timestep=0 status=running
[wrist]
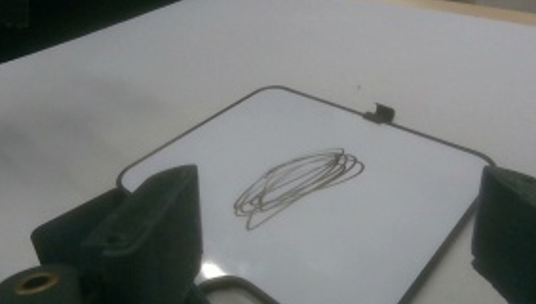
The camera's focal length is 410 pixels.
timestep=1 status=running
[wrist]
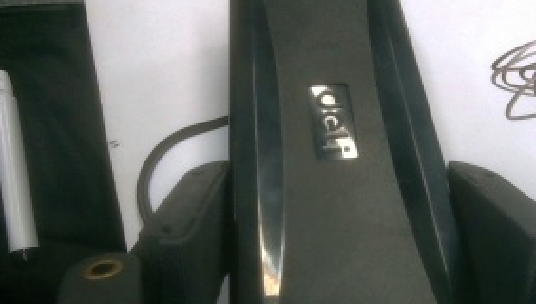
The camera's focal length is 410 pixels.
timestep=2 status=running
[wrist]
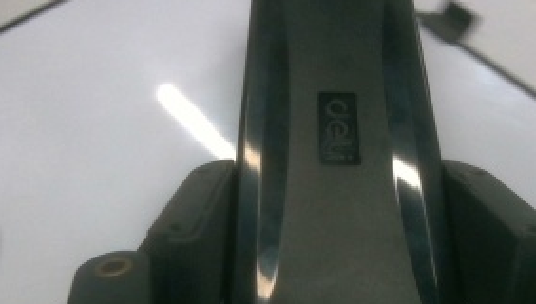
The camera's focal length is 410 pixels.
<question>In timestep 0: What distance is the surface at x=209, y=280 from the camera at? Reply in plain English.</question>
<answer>Maybe 20.8 cm.</answer>
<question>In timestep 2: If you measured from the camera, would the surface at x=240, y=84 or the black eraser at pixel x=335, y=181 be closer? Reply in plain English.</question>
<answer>Closer: the black eraser at pixel x=335, y=181</answer>
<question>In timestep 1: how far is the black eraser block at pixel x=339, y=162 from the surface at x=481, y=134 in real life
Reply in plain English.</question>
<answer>They're about 7.2 cm apart.</answer>
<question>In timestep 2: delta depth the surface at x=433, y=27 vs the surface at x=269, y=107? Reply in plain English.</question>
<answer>Around 6.8 cm deeper.</answer>
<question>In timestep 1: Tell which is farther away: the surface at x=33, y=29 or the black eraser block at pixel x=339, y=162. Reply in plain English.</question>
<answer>Farther: the surface at x=33, y=29</answer>
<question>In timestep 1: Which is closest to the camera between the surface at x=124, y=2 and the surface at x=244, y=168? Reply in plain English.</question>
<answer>The surface at x=244, y=168.</answer>
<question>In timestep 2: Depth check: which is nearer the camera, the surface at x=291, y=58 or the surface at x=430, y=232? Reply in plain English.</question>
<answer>It looks like the surface at x=430, y=232 is nearer.</answer>
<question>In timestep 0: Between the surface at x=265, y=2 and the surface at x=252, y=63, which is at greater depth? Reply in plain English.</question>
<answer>The more distant is the surface at x=265, y=2.</answer>
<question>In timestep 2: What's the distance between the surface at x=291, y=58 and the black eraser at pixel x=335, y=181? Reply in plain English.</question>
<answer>It's about 3.3 cm.</answer>
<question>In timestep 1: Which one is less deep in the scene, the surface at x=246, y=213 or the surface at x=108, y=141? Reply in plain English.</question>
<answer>the surface at x=246, y=213</answer>
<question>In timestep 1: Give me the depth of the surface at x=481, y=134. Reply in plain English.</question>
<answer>Roughly 13.1 cm.</answer>
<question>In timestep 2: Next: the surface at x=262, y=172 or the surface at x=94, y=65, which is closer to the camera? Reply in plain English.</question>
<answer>the surface at x=262, y=172</answer>
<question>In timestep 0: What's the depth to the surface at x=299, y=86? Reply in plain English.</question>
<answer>The surface at x=299, y=86 sits about 37.1 cm away.</answer>
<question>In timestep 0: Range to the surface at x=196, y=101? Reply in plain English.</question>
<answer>Roughly 37.3 cm.</answer>
